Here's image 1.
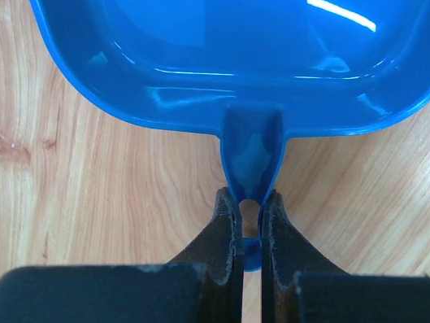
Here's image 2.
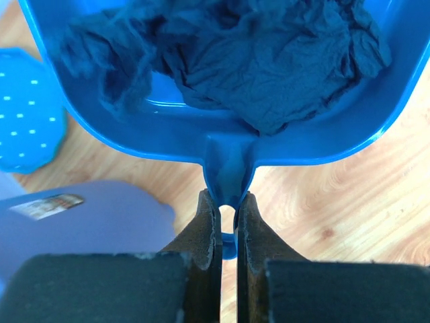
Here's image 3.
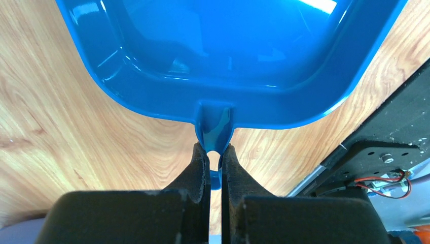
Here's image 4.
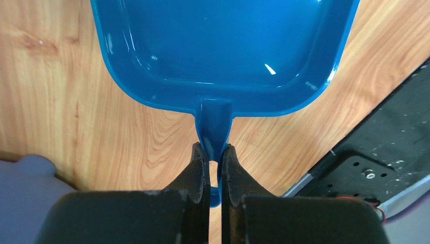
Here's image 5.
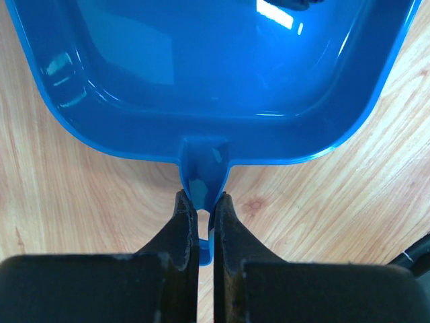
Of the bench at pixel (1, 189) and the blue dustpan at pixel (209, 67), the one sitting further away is the bench.
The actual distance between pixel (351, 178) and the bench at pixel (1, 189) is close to 0.192 m.
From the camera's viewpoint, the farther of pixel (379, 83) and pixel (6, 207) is pixel (6, 207).
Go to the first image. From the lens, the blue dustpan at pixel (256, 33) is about 0.128 m away.
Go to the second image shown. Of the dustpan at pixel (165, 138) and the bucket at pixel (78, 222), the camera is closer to the dustpan.
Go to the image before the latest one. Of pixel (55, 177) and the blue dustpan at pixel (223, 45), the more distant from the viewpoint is pixel (55, 177).
